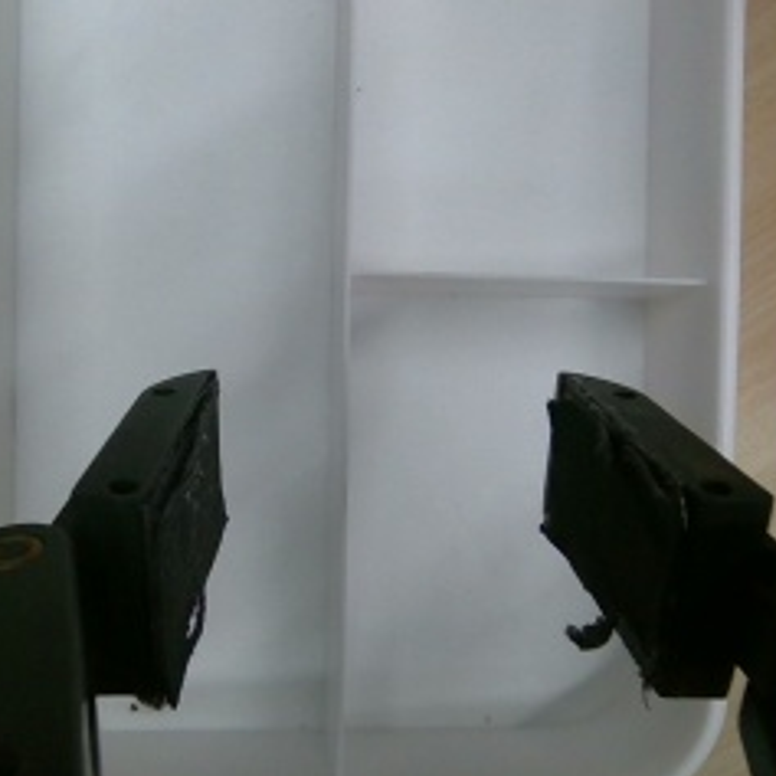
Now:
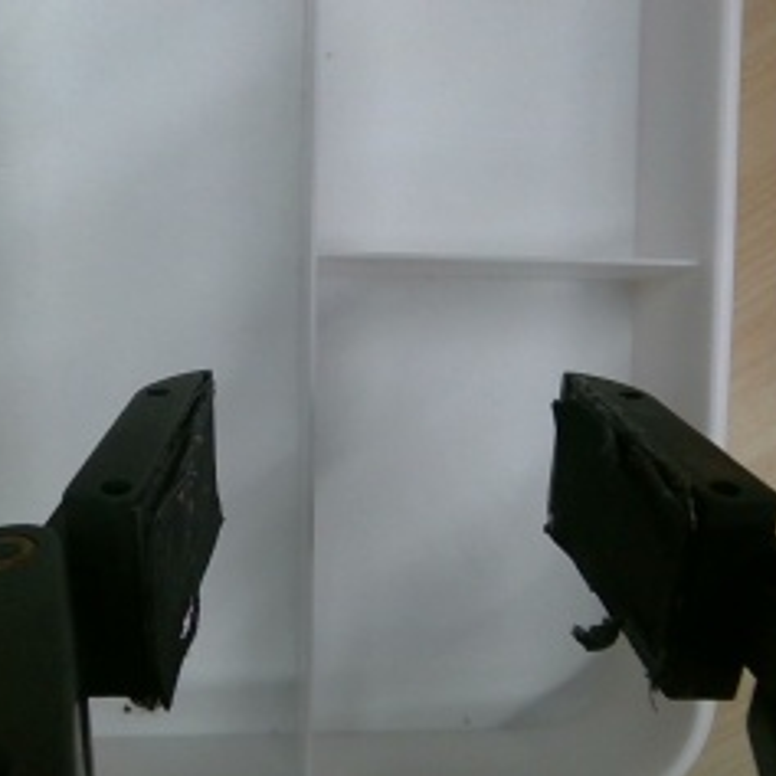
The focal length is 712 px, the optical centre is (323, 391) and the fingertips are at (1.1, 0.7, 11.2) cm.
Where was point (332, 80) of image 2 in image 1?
[363, 111]
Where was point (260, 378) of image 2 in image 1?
[292, 384]
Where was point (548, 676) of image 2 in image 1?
[565, 676]
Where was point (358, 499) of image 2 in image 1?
[387, 502]
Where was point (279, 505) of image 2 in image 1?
[313, 506]
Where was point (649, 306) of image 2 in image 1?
[660, 323]
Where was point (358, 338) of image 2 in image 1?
[389, 352]
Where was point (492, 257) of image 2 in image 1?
[512, 276]
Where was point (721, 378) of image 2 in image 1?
[729, 390]
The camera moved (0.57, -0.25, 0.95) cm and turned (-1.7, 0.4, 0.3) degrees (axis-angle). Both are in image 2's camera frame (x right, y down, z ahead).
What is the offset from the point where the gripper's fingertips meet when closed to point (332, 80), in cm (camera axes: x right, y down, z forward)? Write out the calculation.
In image 1: (363, 111)
Lens distortion: small
Without the rotation = (363, 111) rotated by (1.7, -0.4, -0.3) degrees = (357, 86)
Parallax in x = 357 − 332 = 25 px
Pixels from centre = 357 − 323 = 34 px
Depth = (focal length × move right − pixels from centre × move ahead) / parallax = (712 × 0.57 − 34 × 0.95) / 25 = (405.84 − 32.3) / 25 = 373.54 / 25 = 14.9 cm
Right of the camera = (x − centre x) × depth / focal length = (332 − 323) × 14.9 / 712 = 0.2 cm
Down from the camera = (y − centre y) × depth / focal length = (80 − 391) × 14.9 / 712 = -6.5 cm
Offset = (right, down, depth) − fingertips = (0.2, -6.5, 14.9) − (1.1, 0.7, 11.2) = (-0.9, -7.2, 3.7) cm
Between the fingers? no
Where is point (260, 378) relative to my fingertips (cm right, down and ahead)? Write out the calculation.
In image 1: (292, 384)
Lens distortion: small
Without the rotation = (292, 384) rotated by (1.7, -0.4, -0.3) degrees = (287, 363)
Parallax in x = 287 − 260 = 27 px
Pixels from centre = 287 − 323 = -36 px
Depth = (focal length × move right − pixels from centre × move ahead) / parallax = (712 × 0.57 − (-36) × 0.95) / 27 = (405.84 − (-34.2)) / 27 = 440.04 / 27 = 16.3 cm
Right of the camera = (x − centre x) × depth / focal length = (260 − 323) × 16.3 / 712 = -1.4 cm
Down from the camera = (y − centre y) × depth / focal length = (378 − 391) × 16.3 / 712 = -0.3 cm
Offset = (right, down, depth) − fingertips = (-1.4, -0.3, 16.3) − (1.1, 0.7, 11.2) = (-2.5, -1.0, 5.1) cm
Between the fingers? no
